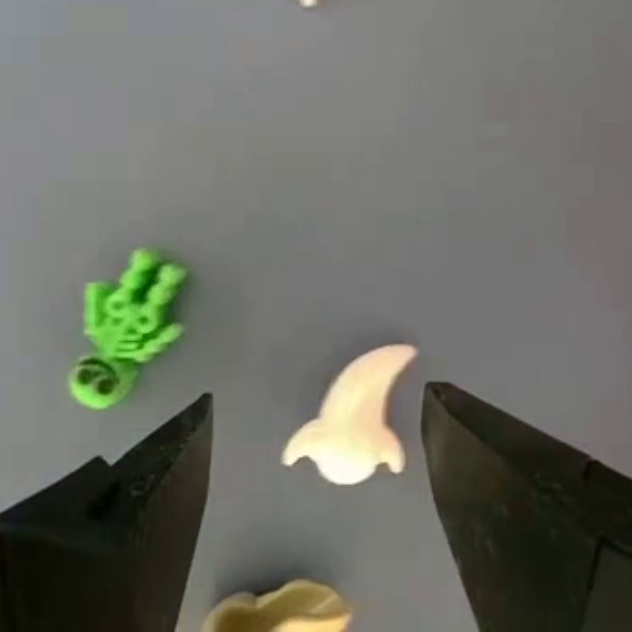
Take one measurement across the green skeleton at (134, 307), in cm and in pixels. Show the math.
True span ≈ 3.2 cm
Edge pixels: (118, 401), (145, 251)
Span in pixels = √((145 - 118)² + (401 - 251)²) = 152 px
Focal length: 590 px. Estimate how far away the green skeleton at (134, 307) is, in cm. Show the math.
Distance from the camera = focal length · true span / span in pixels = 590 · 3.2 / 152 = 12.4 cm
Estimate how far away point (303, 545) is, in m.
0.134
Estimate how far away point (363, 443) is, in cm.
12.0
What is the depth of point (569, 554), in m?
0.062
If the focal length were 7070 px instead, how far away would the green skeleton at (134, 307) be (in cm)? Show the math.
Distance from the camera = focal length · true span / span in pixels = 7070 · 3.2 / 152 = 148.8 cm
